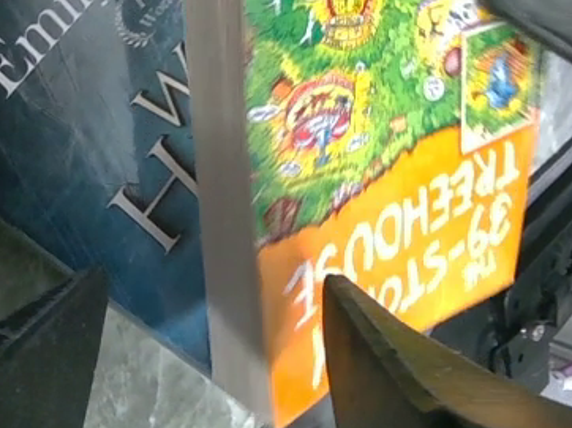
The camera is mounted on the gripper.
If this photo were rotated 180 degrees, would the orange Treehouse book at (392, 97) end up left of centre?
Yes
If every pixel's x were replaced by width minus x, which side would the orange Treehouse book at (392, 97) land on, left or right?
Left
